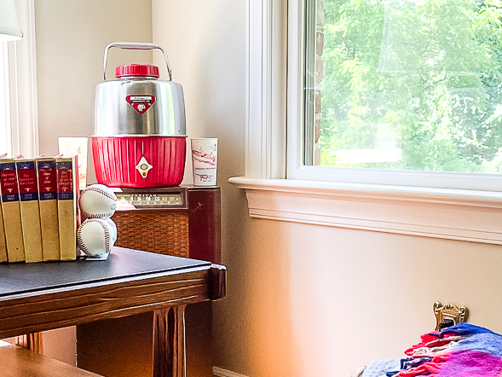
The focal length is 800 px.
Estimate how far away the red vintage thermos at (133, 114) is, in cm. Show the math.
Edges: (142, 42), (137, 188)
Actual size parallel to the image plane ~ 37.6 cm
Size in pixels = sqrt((142 - 137)**2 + (188 - 42)**2) = 146 px
Distance = focal length * actual size / size in pixels = 800 * 37.6 / 146 = 206.0 cm
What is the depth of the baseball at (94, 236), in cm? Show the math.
Edges: (96, 218), (96, 259)
Actual size parallel to the image plane ~ 8.1 cm
Size in pixels = 259 - 218 = 41 px
Distance = focal length * actual size / size in pixels = 800 * 8.1 / 41 = 158.0 cm
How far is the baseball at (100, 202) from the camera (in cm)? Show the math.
Edges: (79, 200), (117, 200)
Actual size parallel to the image plane ~ 7.5 cm
Size in pixels = 117 - 79 = 38 px
Distance = focal length * actual size / size in pixels = 800 * 7.5 / 38 = 157.9 cm
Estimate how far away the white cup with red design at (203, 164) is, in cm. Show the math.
Edges: (203, 138), (203, 186)
Actual size parallel to the image plane ~ 12.8 cm
Size in pixels = 186 - 138 = 48 px
Distance = focal length * actual size / size in pixels = 800 * 12.8 / 48 = 213.3 cm
